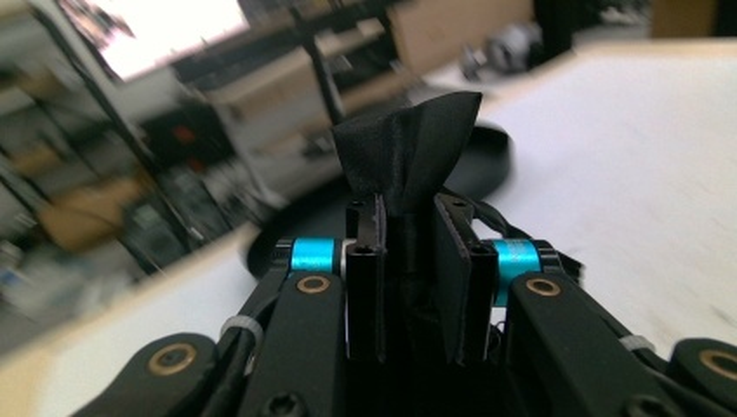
### is the black strap at pixel (409, 146) nearer to camera compared to point (623, 285)
Write 1 for yes and 0 for no.
1

### What's the z-distance of point (426, 212) from the camera? I need it in cm. Digits only.
10.7

### Estimate how far from the lens point (207, 125) is. I need it in cm. Digits only.
246.5

### Which is closest to the camera between point (590, 56) and point (694, 320)?
point (694, 320)

### I'd like the distance from the camera to point (75, 311). I need it in cm. Digits only.
172.2

### What is the Euclidean distance between point (590, 56) and the black strap at pixel (409, 146)? I need it in cm. Digits only.
63.6

### Please tell me the depth of point (145, 310) as seen from the camera. I need it in cm. Digits only.
38.3

